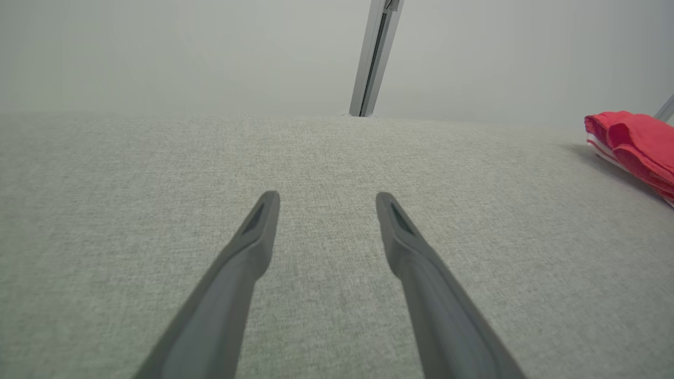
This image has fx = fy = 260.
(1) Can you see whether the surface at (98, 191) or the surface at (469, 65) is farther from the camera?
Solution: surface at (469, 65)
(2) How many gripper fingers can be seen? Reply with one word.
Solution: Two
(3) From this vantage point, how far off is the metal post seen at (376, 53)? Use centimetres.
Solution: 58.1
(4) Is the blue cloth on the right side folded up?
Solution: The folded cloth on the right is red, not blue.
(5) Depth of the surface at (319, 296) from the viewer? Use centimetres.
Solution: 12.5
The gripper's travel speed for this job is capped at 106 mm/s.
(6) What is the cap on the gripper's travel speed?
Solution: The travel speed is capped at 106 mm/s.
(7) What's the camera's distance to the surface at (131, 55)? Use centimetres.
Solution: 46.8
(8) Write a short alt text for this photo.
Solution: An open gripper points across a grey fabric-covered surface with a bit of folded cloth at the edge.
